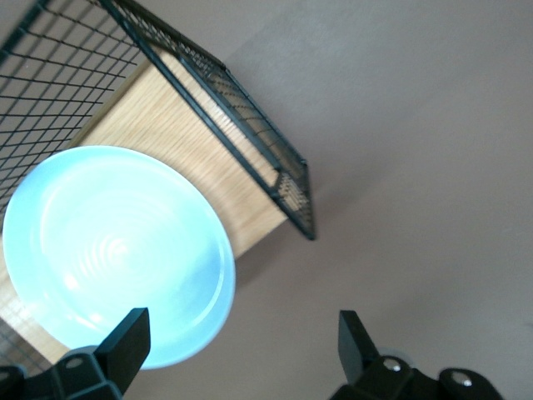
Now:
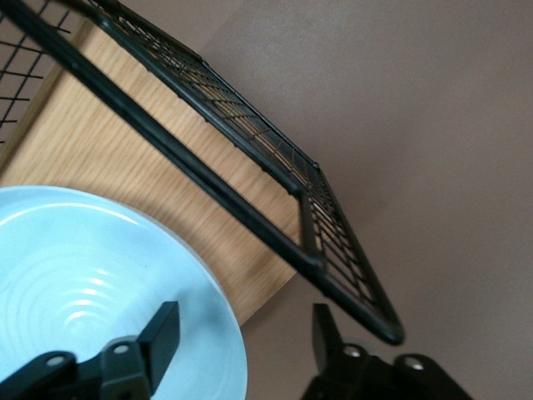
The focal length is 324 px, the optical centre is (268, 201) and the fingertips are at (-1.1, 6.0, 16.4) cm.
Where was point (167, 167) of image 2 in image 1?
[198, 145]
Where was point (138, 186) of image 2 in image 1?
[177, 156]
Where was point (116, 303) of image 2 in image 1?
[149, 229]
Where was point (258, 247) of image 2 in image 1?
[251, 207]
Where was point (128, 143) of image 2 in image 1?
[174, 127]
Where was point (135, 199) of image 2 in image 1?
[174, 164]
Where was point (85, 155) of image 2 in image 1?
[144, 131]
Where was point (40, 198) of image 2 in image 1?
[112, 155]
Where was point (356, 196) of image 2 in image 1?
[333, 190]
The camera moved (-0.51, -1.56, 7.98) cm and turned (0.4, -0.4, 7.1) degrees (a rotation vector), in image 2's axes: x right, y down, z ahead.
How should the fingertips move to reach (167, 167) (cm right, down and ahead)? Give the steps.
Same point in image 1: (198, 145)
Lens distortion: small
With the camera's turn undone = (198, 145) rotated by (-0.4, 0.4, -7.1) degrees = (194, 156)
Disparity in x = 194 - 167 = 27 px
Pixels from centre = 194 - 268 = -74 px
Depth = (focal length * move right - pixels from centre * move ahead) / disparity = (324 * (-0.51) - (-74) * 7.98) / 27 = (-165.24 - (-590.52)) / 27 = 425.28 / 27 = 15.8 cm
Right of the camera = (x - centre x) * depth / focal length = (167 - 268) * 15.8 / 324 = -4.9 cm
Down from the camera = (y - centre y) * depth / focal length = (167 - 201) * 15.8 / 324 = -1.7 cm
Offset = (right, down, depth) - fingertips = (-4.9, -1.7, 15.8) - (-1.1, 6.0, 16.4) = (-3.8, -7.7, -0.6) cm
Between the fingers? no
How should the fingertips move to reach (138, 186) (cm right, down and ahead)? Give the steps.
Same point in image 1: (177, 156)
Lens distortion: small
With the camera's turn undone = (177, 156) rotated by (-0.4, 0.4, -7.1) degrees = (175, 170)
Disparity in x = 175 - 138 = 37 px
Pixels from centre = 175 - 268 = -93 px
Depth = (focal length * move right - pixels from centre * move ahead) / disparity = (324 * (-0.51) - (-93) * 7.98) / 37 = (-165.24 - (-742.14)) / 37 = 576.9 / 37 = 15.6 cm
Right of the camera = (x - centre x) * depth / focal length = (138 - 268) * 15.6 / 324 = -6.3 cm
Down from the camera = (y - centre y) * depth / focal length = (186 - 201) * 15.6 / 324 = -0.7 cm
Offset = (right, down, depth) - fingertips = (-6.3, -0.7, 15.6) - (-1.1, 6.0, 16.4) = (-5.2, -6.7, -0.8) cm
Between the fingers? no
